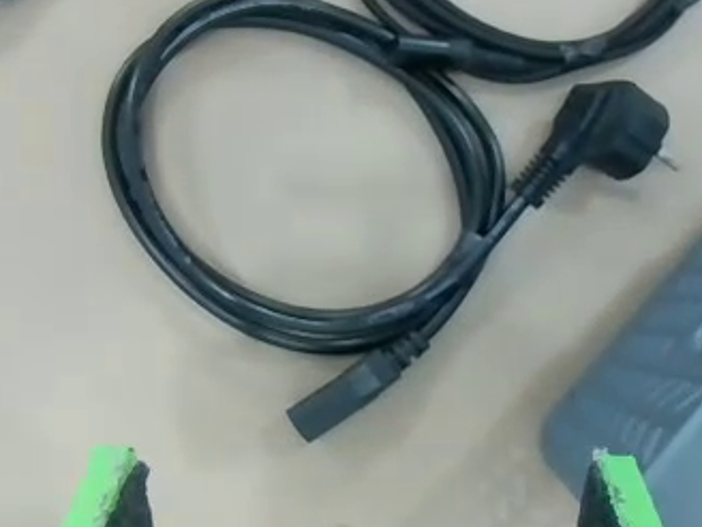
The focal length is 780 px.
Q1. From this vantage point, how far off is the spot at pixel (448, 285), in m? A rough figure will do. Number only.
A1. 0.30

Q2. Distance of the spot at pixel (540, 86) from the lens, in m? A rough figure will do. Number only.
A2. 0.32

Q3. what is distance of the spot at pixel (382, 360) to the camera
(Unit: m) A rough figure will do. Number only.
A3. 0.30

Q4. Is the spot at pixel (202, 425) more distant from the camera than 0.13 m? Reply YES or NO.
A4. YES

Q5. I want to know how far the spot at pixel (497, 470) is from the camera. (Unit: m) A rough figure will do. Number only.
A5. 0.32

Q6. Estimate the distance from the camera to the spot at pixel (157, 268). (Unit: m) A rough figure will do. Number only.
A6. 0.32

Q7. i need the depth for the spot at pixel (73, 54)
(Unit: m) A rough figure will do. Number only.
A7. 0.32

